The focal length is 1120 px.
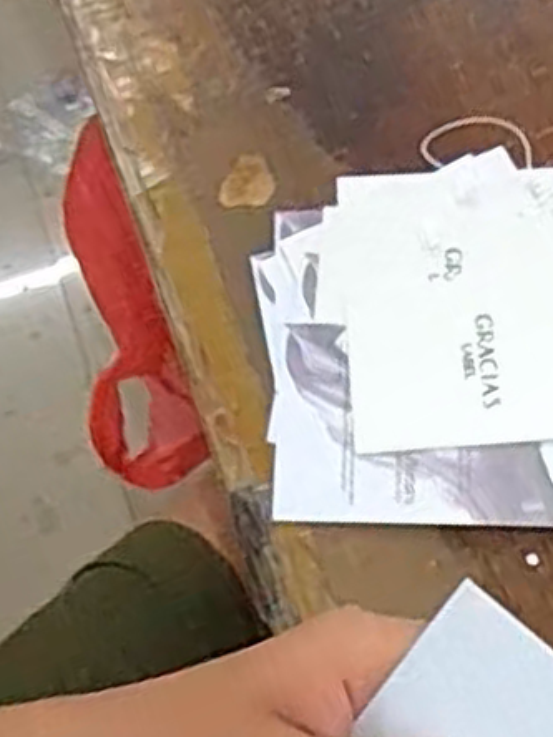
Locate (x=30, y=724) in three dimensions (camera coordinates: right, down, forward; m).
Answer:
(-0.066, 0.096, 0.308)

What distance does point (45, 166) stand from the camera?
131.9cm

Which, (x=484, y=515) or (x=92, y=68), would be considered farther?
(x=92, y=68)

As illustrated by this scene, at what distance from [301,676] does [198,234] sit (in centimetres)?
19.6

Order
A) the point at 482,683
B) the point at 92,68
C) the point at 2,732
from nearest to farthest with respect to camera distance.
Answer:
the point at 482,683 → the point at 2,732 → the point at 92,68

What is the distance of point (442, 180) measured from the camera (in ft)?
1.36

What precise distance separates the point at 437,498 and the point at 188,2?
0.24 metres

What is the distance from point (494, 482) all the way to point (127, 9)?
0.26m

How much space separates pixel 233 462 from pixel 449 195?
12.5 cm

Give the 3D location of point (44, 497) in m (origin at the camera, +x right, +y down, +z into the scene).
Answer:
(-0.229, 0.129, 1.141)

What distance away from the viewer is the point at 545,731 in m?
0.26

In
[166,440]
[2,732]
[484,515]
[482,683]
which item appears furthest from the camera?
[166,440]

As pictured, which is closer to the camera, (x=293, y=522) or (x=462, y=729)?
(x=462, y=729)

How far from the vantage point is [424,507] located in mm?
366

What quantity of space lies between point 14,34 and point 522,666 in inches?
53.43

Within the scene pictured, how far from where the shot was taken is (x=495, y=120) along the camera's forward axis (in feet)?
1.45

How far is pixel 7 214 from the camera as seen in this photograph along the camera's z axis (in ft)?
4.38

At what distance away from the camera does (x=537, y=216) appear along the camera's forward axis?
40.2 centimetres

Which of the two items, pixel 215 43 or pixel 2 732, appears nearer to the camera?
pixel 2 732

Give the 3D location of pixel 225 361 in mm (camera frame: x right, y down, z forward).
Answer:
(-18, -2, 398)

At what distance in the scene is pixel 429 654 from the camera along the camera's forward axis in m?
0.27

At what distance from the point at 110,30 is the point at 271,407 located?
0.19 m

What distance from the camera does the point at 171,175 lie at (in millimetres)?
437
